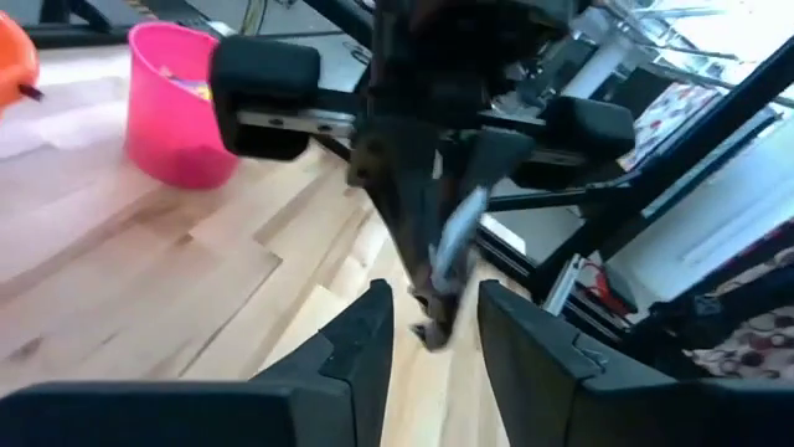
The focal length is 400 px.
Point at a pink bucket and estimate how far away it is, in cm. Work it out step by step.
Position in the image: (178, 153)
Endpoints: (181, 27), (181, 186)
Size in pixels = 186 − 27 = 159 px
Actual size ≈ 17.0 cm
Depth = focal length × actual size ÷ size in pixels = 400 × 17.0 ÷ 159 = 42.8 cm
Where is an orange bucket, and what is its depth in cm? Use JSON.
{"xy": [20, 70], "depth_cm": 22.2}
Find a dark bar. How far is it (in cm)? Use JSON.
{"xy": [771, 80], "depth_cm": 49.9}
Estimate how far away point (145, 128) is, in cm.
37.9
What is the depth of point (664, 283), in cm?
388.5
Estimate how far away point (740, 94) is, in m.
0.52
